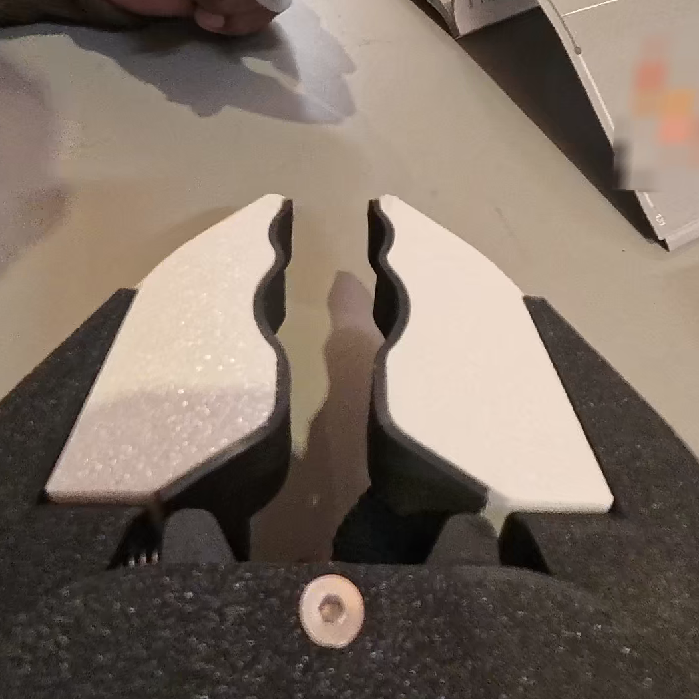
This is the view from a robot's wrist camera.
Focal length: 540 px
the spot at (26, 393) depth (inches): 3.0
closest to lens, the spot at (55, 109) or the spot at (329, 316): spot at (329, 316)
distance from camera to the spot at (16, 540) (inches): 2.5
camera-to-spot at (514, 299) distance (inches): 3.8
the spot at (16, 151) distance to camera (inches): 8.3
